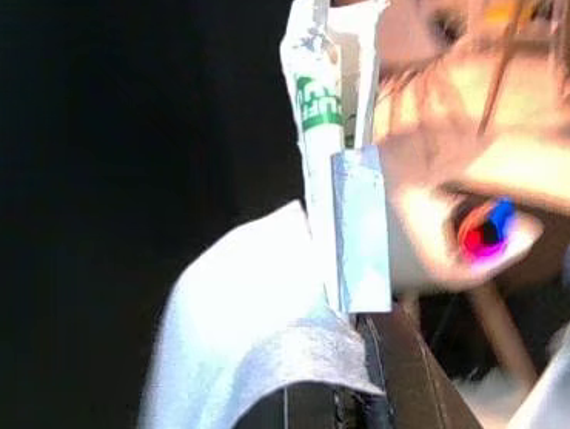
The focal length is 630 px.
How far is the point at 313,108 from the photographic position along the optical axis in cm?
12.3

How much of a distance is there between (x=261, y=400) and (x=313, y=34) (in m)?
0.081

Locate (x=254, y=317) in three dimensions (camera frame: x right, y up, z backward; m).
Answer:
(-0.005, -0.018, -0.109)

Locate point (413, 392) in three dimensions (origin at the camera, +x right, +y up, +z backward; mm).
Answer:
(16, -22, -75)

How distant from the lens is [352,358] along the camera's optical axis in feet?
0.264

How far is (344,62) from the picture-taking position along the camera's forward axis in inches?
5.33

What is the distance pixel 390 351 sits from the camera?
3.17 inches

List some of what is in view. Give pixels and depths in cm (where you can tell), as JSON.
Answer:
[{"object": "thin white sheet", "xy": [208, 371]}, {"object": "crumpled white wrapper", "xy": [336, 122], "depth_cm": 12.2}]

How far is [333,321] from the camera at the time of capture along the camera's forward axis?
0.300 feet

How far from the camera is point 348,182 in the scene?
10.7cm

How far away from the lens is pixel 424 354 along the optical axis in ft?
0.270

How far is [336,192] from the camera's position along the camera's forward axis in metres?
0.106
